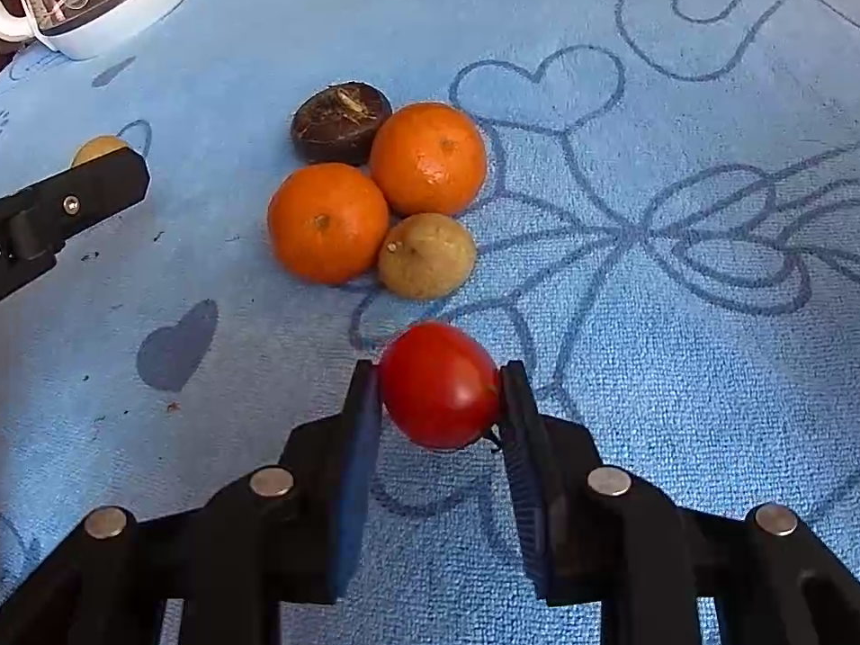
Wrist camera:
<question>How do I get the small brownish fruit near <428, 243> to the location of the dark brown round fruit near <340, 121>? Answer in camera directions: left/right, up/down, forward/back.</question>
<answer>Left 34 mm; up 46 mm; forward 49 mm.</answer>
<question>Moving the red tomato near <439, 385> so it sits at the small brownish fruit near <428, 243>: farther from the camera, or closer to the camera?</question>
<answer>Farther.</answer>
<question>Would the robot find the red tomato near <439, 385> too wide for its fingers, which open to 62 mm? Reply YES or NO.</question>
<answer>NO.</answer>
